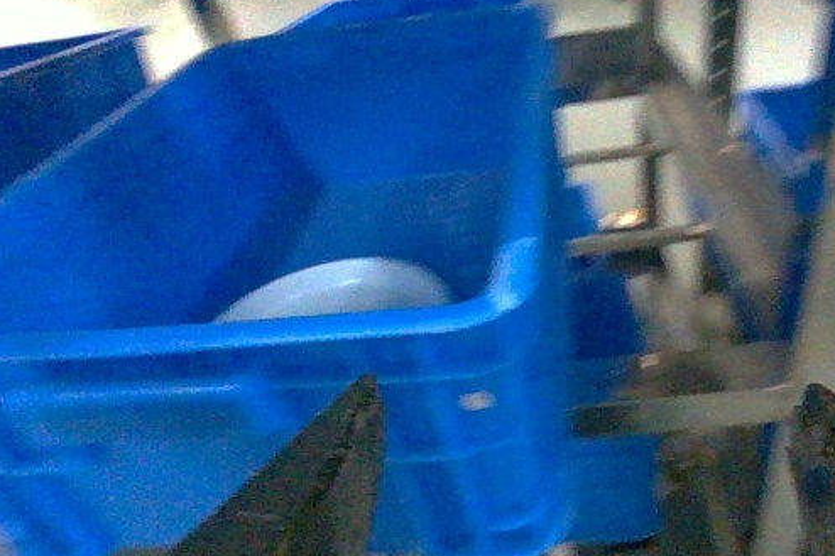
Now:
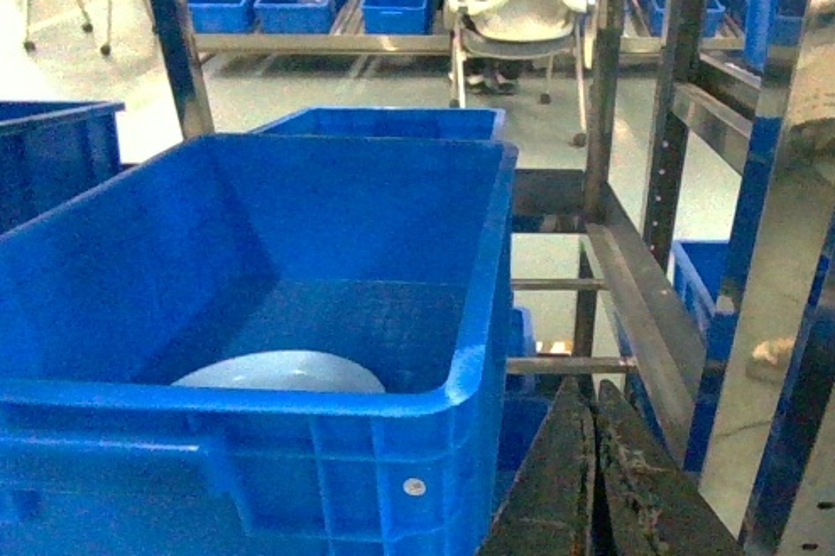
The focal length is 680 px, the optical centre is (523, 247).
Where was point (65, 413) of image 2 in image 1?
[94, 365]
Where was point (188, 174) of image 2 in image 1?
[210, 90]
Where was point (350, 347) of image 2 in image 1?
[409, 247]
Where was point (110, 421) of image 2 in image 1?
[142, 368]
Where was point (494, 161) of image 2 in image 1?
[528, 27]
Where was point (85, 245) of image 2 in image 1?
[115, 180]
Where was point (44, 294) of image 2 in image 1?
[84, 236]
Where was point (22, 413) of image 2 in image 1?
[54, 369]
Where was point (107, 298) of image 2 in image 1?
[151, 230]
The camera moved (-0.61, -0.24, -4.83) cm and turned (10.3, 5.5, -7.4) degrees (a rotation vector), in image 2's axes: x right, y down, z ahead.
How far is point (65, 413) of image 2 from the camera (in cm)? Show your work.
Match in image 1: (94, 365)
Lens distortion: small
With the camera's turn undone = (94, 365) rotated by (-10.3, -5.5, 7.4) degrees = (-47, 441)
Disparity in x = -47 − 65 = -112 px
Pixels from centre = -47 − 523 = -570 px
Depth = (focal length × move right − pixels from centre × move ahead) / disparity = (680 × (-0.61) − (-570) × (-4.83)) / (-112) = (-414.8 − 2753.1) / (-112) = -3167.9 / (-112) = 28.3 cm
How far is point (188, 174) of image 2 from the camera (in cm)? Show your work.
Match in image 1: (210, 90)
Lens distortion: small
With the camera's turn undone = (210, 90) rotated by (-10.3, -5.5, 7.4) degrees = (154, 167)
Disparity in x = 154 − 188 = -34 px
Pixels from centre = 154 − 523 = -369 px
Depth = (focal length × move right − pixels from centre × move ahead) / disparity = (680 × (-0.61) − (-369) × (-4.83)) / (-34) = (-414.8 − 1782.27) / (-34) = -2197.07 / (-34) = 64.6 cm
